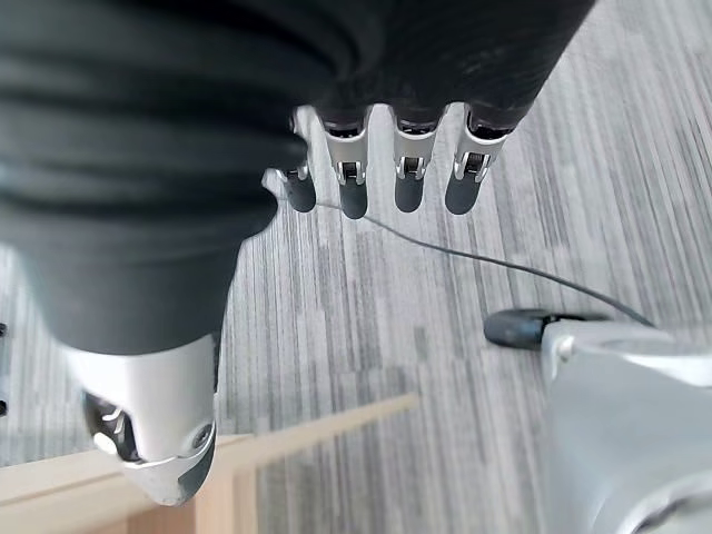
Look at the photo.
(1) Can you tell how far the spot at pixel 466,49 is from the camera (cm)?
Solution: 6.3 centimeters
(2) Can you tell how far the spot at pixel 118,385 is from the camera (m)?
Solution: 0.063 meters
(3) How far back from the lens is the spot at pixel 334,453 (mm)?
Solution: 689 millimeters
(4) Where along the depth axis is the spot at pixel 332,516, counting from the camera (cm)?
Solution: 67.4 centimeters
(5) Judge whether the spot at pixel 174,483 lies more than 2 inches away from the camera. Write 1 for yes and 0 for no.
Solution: 1
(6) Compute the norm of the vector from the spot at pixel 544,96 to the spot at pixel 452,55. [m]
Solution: 0.749 meters
